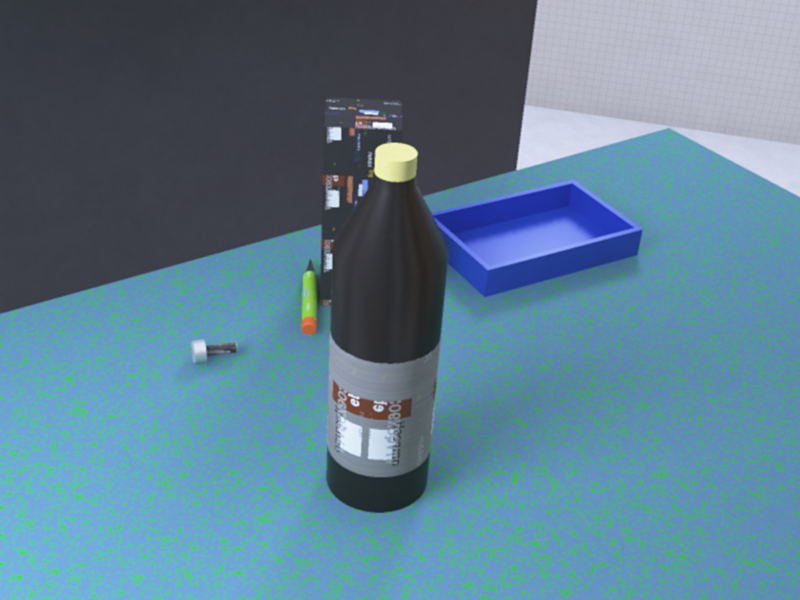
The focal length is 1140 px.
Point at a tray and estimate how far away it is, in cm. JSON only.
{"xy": [534, 233], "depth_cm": 135.1}
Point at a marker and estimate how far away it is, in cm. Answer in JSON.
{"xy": [309, 301], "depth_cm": 118.1}
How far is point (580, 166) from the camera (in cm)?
151.4
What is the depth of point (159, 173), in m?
1.566
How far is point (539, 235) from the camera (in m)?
1.347
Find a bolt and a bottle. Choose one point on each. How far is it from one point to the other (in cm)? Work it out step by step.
Bolt: pixel (210, 350), depth ≈ 110.3 cm
Bottle: pixel (385, 340), depth ≈ 85.3 cm
Offset across the image ≈ 17.4 cm
Depth offset = 110.3 - 85.3 = 25.0 cm
Distance = √(offset across the image² + depth offset²) = √(17.4² + 25.0²) = 30.5 cm
